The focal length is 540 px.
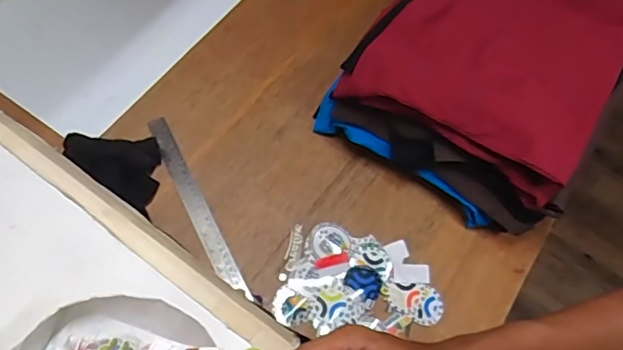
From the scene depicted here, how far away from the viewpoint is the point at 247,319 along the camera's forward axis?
53.5cm

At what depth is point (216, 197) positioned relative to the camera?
759 mm

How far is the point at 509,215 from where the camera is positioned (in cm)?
73.7

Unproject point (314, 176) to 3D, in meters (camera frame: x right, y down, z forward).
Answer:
(0.004, 0.003, 0.791)

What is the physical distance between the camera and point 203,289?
541 mm

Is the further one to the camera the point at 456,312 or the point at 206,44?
the point at 206,44

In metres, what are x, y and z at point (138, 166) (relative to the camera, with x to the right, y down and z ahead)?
(-0.241, -0.012, 0.749)

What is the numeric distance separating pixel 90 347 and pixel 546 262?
148.2cm

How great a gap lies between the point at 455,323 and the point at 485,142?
0.247 m

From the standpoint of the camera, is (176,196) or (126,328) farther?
(176,196)

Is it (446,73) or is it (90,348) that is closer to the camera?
(90,348)

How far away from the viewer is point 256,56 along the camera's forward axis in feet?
2.814

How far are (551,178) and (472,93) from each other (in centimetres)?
15.1

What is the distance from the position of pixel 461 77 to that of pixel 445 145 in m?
0.096

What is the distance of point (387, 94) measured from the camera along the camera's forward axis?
2.295 feet

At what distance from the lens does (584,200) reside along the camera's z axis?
1734mm

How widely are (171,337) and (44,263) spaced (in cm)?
14.9

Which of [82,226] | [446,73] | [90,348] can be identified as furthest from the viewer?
[446,73]

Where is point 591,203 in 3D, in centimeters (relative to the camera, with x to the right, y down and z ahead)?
(90.2, 9.2, 173.3)

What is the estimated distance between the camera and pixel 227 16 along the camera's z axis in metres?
0.890

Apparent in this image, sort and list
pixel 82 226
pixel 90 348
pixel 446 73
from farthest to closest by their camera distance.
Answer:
1. pixel 446 73
2. pixel 82 226
3. pixel 90 348

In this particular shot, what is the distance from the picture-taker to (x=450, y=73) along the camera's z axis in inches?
28.82

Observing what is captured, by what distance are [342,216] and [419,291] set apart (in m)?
0.149
